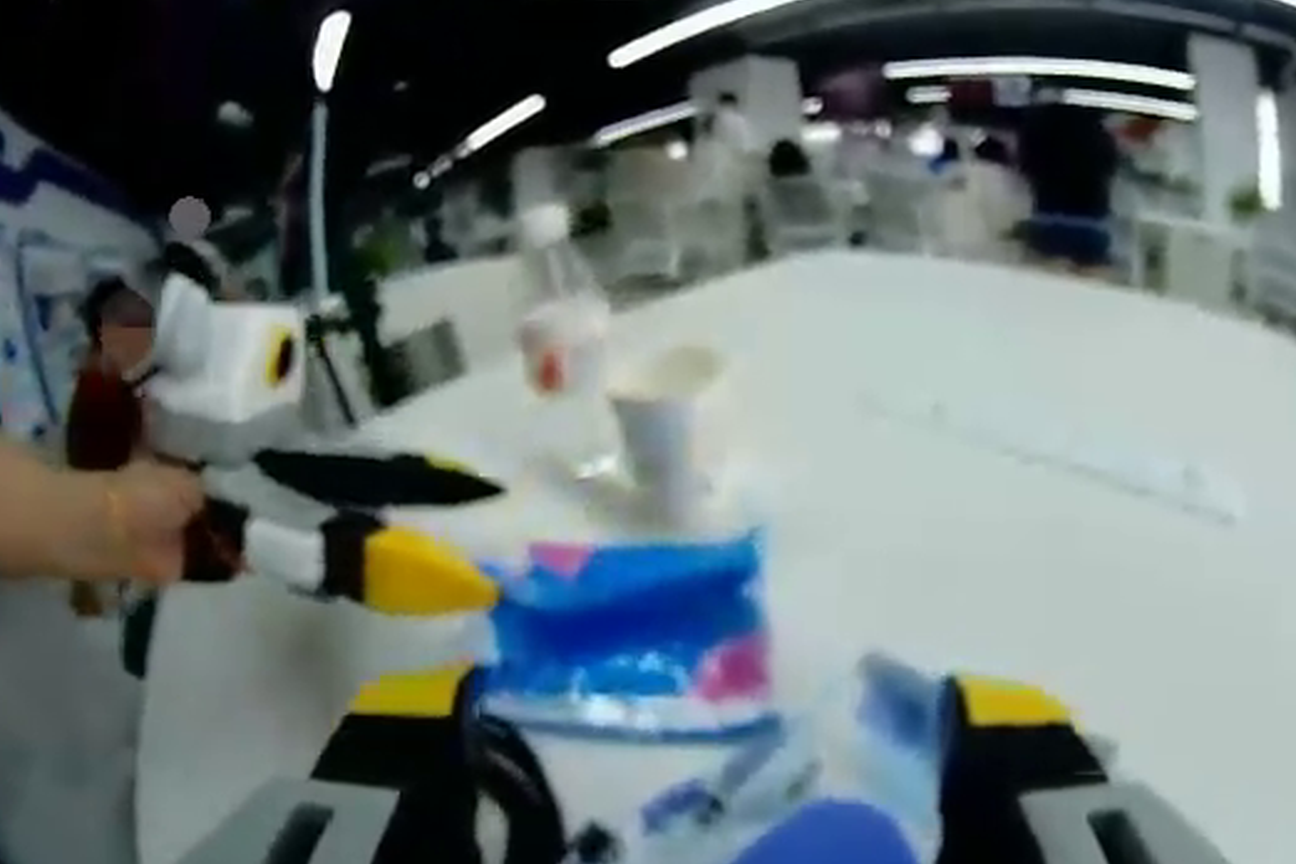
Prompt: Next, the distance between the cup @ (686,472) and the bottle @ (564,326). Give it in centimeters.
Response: Approximately 11.5cm

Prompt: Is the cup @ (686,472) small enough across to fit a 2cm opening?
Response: Nope

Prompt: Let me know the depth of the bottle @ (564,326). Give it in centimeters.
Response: Approximately 29.8cm

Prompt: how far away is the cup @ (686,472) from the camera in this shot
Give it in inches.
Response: Approximately 10.7in

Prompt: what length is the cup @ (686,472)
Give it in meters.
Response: Approximately 0.097m

